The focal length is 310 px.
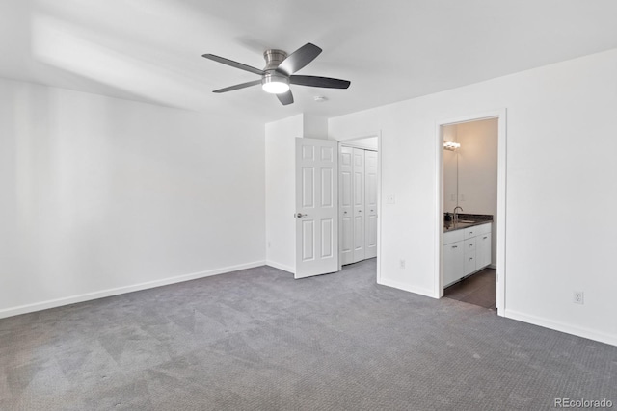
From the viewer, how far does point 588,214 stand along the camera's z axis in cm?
270

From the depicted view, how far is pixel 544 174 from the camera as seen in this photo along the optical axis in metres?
2.91

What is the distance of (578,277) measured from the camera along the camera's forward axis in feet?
9.04

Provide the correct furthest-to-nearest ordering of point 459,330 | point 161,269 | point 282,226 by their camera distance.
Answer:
point 282,226 > point 161,269 > point 459,330

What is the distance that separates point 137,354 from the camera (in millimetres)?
2510

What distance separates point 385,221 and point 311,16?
9.28ft

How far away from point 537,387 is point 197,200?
4.33 metres

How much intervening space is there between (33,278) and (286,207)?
3.26 meters

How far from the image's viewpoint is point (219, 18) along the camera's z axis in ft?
6.86

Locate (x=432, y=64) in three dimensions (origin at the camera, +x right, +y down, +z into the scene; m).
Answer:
(1.14, -1.30, 2.84)

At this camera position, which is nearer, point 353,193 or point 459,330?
point 459,330

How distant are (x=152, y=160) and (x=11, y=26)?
2.15 meters

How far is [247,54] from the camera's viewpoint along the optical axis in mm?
2621

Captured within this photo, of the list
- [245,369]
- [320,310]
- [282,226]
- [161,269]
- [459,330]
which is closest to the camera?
[245,369]

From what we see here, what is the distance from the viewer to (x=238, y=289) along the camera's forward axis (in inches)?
163

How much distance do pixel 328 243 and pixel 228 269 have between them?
167cm

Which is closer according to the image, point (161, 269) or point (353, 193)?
point (161, 269)

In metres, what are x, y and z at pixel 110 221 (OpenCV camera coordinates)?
(-2.52, 0.21, 3.93)

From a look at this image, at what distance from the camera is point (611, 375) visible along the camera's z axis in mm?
2160

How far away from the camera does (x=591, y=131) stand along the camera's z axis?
2662 millimetres

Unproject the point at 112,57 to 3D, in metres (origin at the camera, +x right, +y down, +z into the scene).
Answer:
(-1.71, -1.29, 2.70)

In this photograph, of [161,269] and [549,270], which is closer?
[549,270]

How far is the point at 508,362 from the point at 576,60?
2.63 meters
